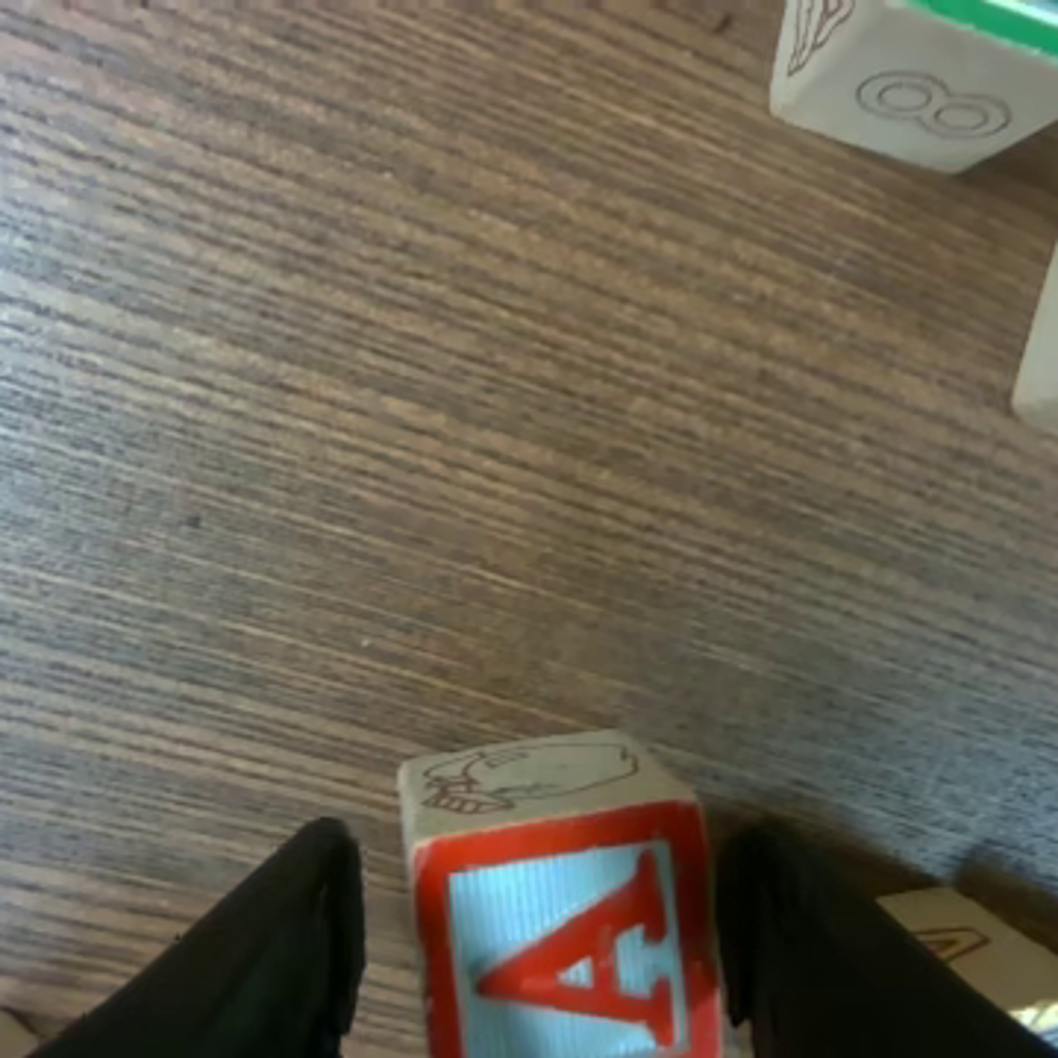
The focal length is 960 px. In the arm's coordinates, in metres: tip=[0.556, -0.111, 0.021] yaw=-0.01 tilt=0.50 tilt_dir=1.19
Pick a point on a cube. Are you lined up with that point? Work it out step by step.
Cube: pixel (562, 918)
Where the gripper would land: (549, 868)
Gap right in the image ~ 0.000 m
Gap up in the image ~ -0.003 m
Image right, in the arm's axes = (cos(yaw), sin(yaw)) = (cos(-0.01), sin(-0.01)) = (1.000, -0.010)
Image up, in the arm's axes = (-sin(yaw), cos(yaw)) = (0.010, 1.000)
Move = gap right * image right + gap up * image up = 0.000 * (1.000, -0.010) + (-0.003) * (0.010, 1.000) = (0.000, -0.003) m
New position = tip + move = (0.556, -0.111) + (0.000, -0.003) = (0.556, -0.114) m
Distance to move = sqrt(0.000**2 + (-0.003)**2) = 0.003 m
Lined up (within 0.02 m)? 0.003 < 0.02, so yes
